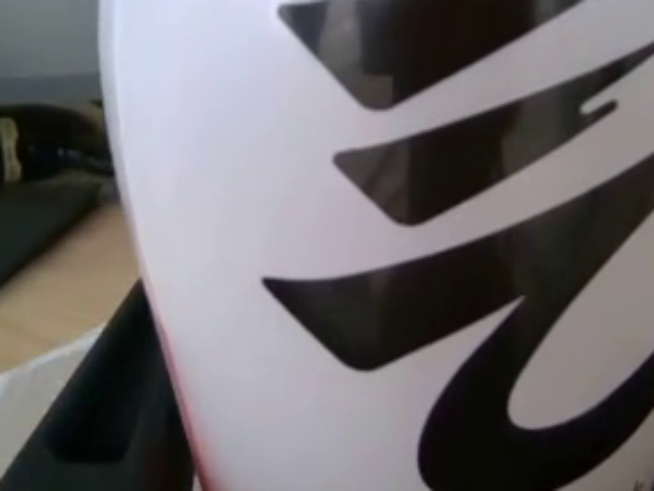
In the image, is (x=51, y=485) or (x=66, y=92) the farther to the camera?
(x=66, y=92)

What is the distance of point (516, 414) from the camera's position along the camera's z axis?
0.220 feet

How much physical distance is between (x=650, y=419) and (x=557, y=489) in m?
0.012

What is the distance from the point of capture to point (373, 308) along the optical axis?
62 mm

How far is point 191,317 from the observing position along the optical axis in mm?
72

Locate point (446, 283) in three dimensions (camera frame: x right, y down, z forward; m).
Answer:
(0.010, 0.003, 0.060)

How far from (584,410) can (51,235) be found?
1.613 feet

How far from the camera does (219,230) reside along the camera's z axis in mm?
63

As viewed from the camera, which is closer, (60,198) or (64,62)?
(64,62)

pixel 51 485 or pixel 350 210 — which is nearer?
pixel 350 210

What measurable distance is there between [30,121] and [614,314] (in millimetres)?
638

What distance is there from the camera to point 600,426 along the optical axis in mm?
70

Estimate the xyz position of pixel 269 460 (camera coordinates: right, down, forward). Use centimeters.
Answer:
(-0.6, 2.1, 7.5)

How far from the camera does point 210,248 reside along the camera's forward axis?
0.065 m

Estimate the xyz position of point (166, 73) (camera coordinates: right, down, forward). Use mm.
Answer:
(-12, -13, 59)

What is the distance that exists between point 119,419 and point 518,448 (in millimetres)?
48

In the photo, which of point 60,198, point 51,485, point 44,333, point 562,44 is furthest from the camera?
point 60,198

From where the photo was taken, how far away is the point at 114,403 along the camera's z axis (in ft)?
0.306

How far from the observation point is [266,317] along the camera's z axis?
66 millimetres

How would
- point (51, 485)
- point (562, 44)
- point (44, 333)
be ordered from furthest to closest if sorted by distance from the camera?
1. point (44, 333)
2. point (51, 485)
3. point (562, 44)

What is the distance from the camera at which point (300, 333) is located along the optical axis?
6.5 cm
